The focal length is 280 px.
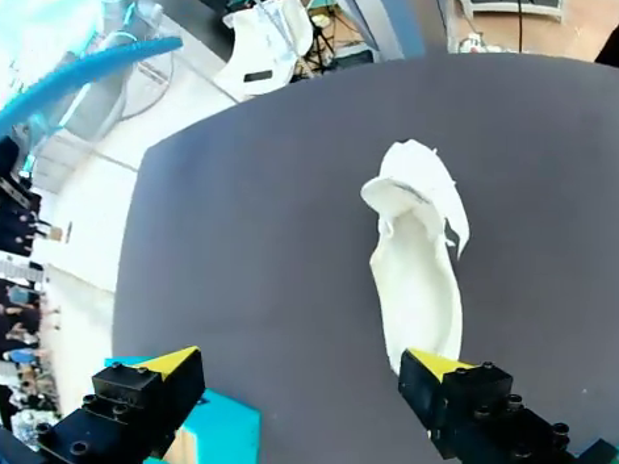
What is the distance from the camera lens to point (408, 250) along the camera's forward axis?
10.26 inches

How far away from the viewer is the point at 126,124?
11.064 feet

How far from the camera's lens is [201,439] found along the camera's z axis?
0.904 ft

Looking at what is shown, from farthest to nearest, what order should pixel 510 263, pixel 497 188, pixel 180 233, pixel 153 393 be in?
1. pixel 180 233
2. pixel 497 188
3. pixel 510 263
4. pixel 153 393

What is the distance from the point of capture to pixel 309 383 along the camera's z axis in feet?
1.196

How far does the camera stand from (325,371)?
0.359m

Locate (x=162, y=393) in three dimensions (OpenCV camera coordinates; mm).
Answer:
(-44, 48, 64)

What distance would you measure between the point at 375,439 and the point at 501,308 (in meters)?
0.240

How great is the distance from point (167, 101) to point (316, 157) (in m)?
3.468

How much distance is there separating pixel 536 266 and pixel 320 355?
0.321 meters

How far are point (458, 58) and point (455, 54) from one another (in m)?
0.013

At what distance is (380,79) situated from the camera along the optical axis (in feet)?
1.450

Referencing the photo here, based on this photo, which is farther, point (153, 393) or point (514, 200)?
point (514, 200)

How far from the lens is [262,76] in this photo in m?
1.312

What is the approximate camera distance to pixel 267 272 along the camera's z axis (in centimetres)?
45.1

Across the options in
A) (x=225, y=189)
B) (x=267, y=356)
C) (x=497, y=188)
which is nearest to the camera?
(x=497, y=188)

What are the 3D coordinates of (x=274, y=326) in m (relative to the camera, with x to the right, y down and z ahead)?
(-0.056, 0.149, 0.418)

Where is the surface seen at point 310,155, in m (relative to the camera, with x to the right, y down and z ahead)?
(0.003, -0.132, 0.469)

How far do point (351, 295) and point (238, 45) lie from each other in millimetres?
1527

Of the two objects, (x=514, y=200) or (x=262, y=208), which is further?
(x=262, y=208)

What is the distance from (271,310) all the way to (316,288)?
87 mm

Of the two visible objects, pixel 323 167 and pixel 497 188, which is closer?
pixel 497 188

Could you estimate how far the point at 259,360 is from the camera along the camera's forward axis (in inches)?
16.33
